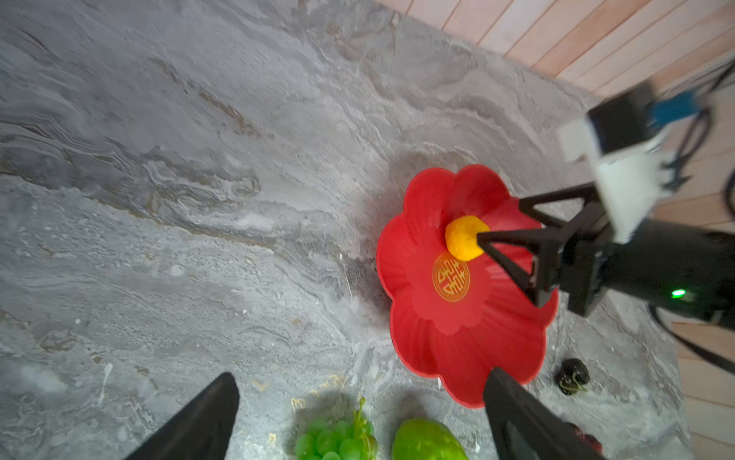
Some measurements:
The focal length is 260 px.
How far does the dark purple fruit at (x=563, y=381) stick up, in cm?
2.3 centimeters
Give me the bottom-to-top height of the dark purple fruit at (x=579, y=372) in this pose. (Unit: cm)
2.3 centimeters
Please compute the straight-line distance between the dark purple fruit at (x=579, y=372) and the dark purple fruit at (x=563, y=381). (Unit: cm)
2.9 centimeters
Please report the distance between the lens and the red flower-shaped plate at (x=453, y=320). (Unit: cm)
33.0 centimeters
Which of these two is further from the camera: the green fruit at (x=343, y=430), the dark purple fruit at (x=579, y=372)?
the dark purple fruit
